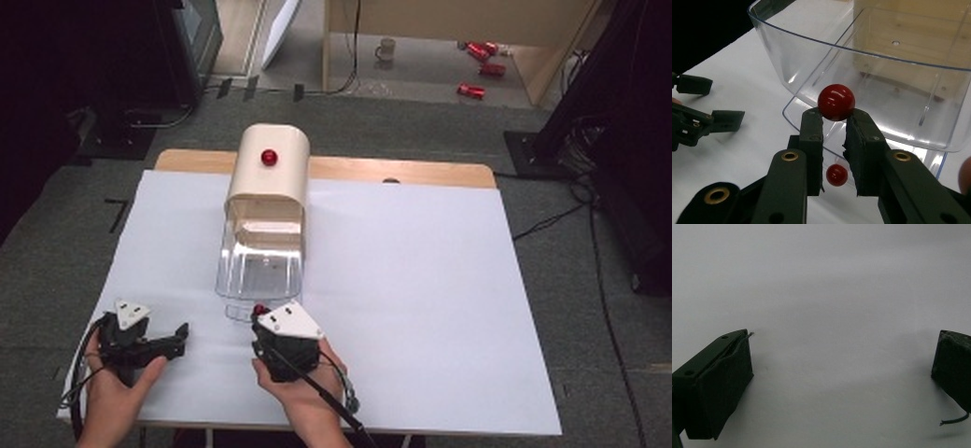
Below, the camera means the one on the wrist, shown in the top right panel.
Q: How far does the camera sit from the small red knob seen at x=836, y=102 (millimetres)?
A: 98 mm.
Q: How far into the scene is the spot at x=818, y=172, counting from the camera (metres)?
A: 0.078 m.
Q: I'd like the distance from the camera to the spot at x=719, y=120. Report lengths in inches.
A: 8.1 in.
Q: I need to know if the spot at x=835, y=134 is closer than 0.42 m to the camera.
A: Yes.
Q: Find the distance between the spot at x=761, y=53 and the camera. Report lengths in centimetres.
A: 34.1 cm.
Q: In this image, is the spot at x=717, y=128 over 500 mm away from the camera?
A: No.
